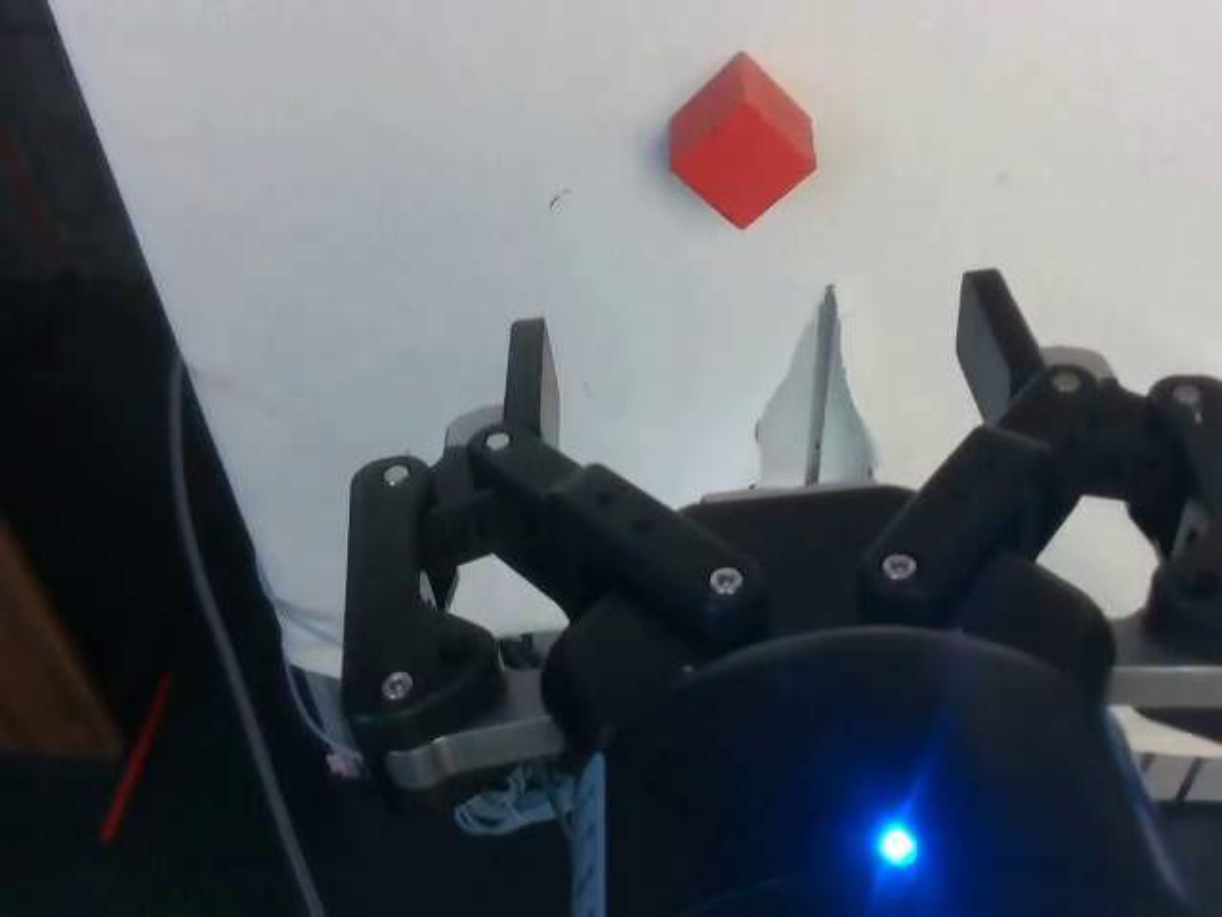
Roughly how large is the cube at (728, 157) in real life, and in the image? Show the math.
Real size ≈ 6.4 cm
Opposite edges: (694, 192), (789, 97)
Apparent size = √((789 - 694)² + (192 - 97)²) = 134 px
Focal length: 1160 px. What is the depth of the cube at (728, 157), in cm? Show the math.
Distance from the camera = focal length · real size / apparent size = 1160 · 6.4 / 134 = 55.4 cm
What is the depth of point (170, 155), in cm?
61.1
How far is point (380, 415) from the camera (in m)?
0.726
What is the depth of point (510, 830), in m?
0.984
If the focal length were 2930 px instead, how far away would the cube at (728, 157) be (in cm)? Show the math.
Distance from the camera = focal length · real size / apparent size = 2930 · 6.4 / 134 = 139.9 cm
